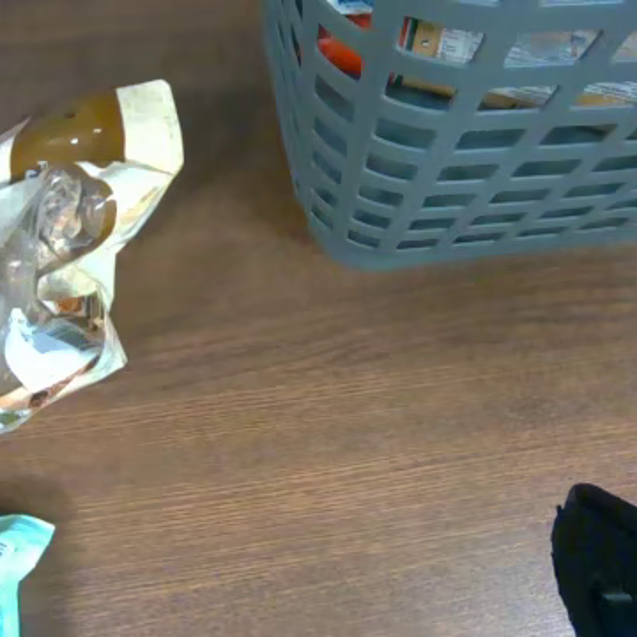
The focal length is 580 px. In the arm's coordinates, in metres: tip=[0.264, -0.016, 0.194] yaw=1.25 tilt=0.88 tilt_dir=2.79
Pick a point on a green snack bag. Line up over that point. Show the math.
Green snack bag: at (15, 537)
Where the gripper would land: (254, 557)
Offset right in the image ≈ -0.108 m
Offset up in the image ≈ 0.006 m
Image right, in the arm's axes = (cos(yaw), sin(yaw)) = (cos(1.25), sin(1.25)) = (0.315, 0.949)
Image up, in the arm's axes = (-sin(yaw), cos(yaw)) = (-0.949, 0.315)
Move = offset right · image right + offset up · image up = -0.108 · (0.315, 0.949) + 0.006 · (-0.949, 0.315) = (-0.040, -0.101) m
New position = tip + move = (0.264, -0.016) + (-0.040, -0.101) = (0.224, -0.117) m
Length of the move = √((-0.040)² + (-0.101)²) = 0.109 m
Lined up before the move (within 0.02 m)? 0.109 ≥ 0.02, so no
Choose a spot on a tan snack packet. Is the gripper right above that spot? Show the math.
Tan snack packet: at (61, 191)
Where the gripper would land: (254, 557)
Offset right in the image ≈ -0.106 m
Offset up in the image ≈ 0.172 m
Image right, in the arm's axes = (cos(yaw), sin(yaw)) = (cos(1.25), sin(1.25)) = (0.315, 0.949)
Image up, in the arm's axes = (-sin(yaw), cos(yaw)) = (-0.949, 0.315)
Move = offset right · image right + offset up · image up = -0.106 · (0.315, 0.949) + 0.172 · (-0.949, 0.315) = (-0.197, -0.046) m
New position = tip + move = (0.264, -0.016) + (-0.197, -0.046) = (0.067, -0.062) m
Length of the move = √((-0.197)² + (-0.046)²) = 0.202 m
Lined up (within 0.02 m)? 0.202 ≥ 0.02, so no
